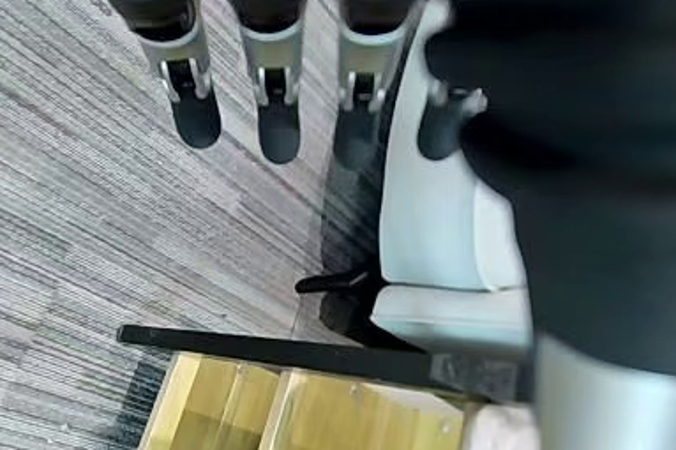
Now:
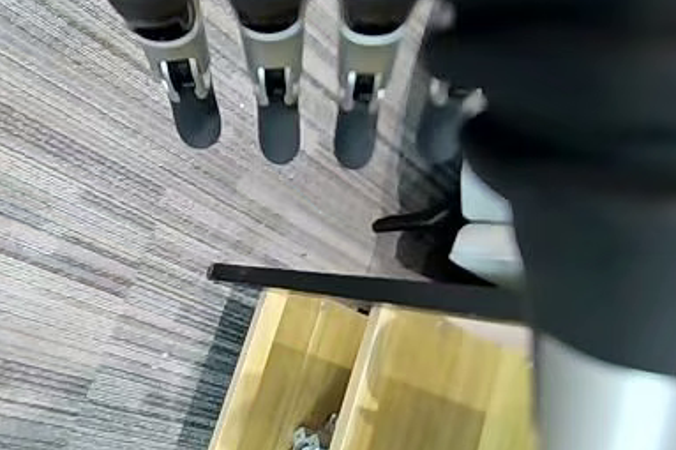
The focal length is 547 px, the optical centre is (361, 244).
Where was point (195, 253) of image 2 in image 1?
[102, 313]
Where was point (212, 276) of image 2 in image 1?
[121, 338]
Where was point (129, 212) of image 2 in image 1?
[29, 269]
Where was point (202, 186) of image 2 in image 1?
[114, 242]
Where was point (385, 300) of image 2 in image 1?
[298, 360]
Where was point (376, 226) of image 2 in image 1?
[300, 287]
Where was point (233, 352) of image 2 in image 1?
[142, 421]
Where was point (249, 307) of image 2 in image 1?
[162, 372]
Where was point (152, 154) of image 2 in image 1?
[59, 208]
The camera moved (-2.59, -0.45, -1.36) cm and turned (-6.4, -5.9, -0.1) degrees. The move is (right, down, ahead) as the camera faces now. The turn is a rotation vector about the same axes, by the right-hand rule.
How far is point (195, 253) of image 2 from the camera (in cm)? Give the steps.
In image 1: (102, 313)
Lens distortion: small
With the camera's turn undone = (102, 313) rotated by (6.4, 5.9, 0.1) degrees = (170, 250)
Parallax in x = 170 − 195 = -25 px
Pixels from centre = 170 − 361 = -191 px
Depth = (focal length × move right − pixels from centre × move ahead) ÷ parallax = (547 × (-2.59) − (-191) × (-1.36)) ÷ (-25) = (-1416.73 − 259.76) ÷ (-25) = -1676.49 ÷ (-25) = 67.1 cm
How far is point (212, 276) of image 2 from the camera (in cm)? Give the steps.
In image 1: (121, 338)
Lens distortion: small
With the camera's turn undone = (121, 338) rotated by (6.4, 5.9, 0.1) degrees = (188, 273)
Parallax in x = 188 − 212 = -24 px
Pixels from centre = 188 − 361 = -173 px
Depth = (focal length × move right − pixels from centre × move ahead) ÷ parallax = (547 × (-2.59) − (-173) × (-1.36)) ÷ (-24) = (-1416.73 − 235.28) ÷ (-24) = -1652.01 ÷ (-24) = 68.8 cm
